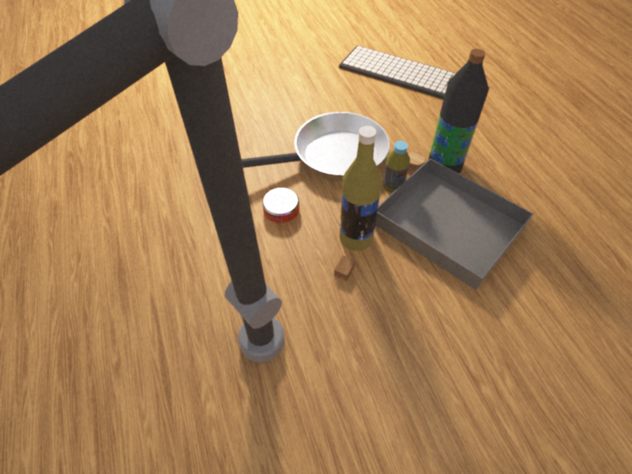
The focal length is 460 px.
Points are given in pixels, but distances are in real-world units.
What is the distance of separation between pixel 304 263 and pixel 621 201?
2.549 feet

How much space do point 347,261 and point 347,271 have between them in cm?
2.4

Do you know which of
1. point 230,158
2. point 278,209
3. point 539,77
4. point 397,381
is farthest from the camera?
point 539,77

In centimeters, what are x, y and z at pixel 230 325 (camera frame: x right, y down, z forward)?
(-16.8, 17.5, 90.8)

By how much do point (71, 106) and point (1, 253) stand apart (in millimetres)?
854

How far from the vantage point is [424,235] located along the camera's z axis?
1.041 meters

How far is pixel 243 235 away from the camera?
58.7 centimetres

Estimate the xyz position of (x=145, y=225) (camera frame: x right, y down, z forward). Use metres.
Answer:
(-0.392, -0.026, 1.065)

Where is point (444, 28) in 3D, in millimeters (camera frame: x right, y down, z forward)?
(445, -721, 1600)

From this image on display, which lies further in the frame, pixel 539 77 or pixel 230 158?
pixel 539 77

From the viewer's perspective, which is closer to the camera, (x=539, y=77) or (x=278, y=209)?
(x=278, y=209)

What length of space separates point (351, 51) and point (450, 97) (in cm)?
59.8

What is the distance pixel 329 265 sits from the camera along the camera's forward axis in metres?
0.994

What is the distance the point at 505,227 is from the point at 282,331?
0.565 meters

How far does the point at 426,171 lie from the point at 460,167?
80mm

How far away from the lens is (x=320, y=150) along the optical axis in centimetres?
121.4

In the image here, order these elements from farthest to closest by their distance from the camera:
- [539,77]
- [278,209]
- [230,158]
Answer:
[539,77] → [278,209] → [230,158]

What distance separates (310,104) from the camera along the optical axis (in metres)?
1.341

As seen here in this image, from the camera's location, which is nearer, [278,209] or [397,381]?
[397,381]

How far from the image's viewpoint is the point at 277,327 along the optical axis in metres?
0.867

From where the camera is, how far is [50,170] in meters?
1.177

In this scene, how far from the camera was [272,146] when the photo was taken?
4.035 feet

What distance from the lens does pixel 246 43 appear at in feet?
5.077
